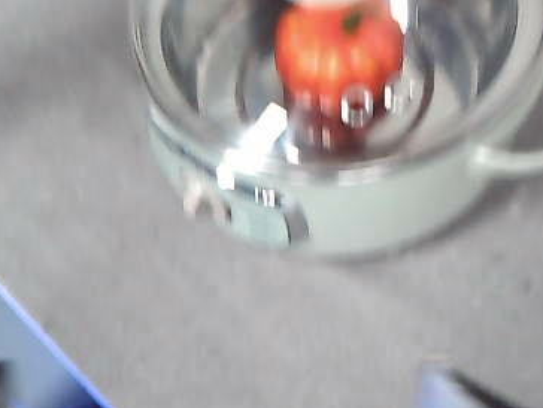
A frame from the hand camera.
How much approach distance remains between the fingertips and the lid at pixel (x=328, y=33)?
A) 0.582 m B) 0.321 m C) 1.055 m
B) 0.321 m
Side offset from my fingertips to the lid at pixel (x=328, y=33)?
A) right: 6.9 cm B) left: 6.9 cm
A) right: 6.9 cm
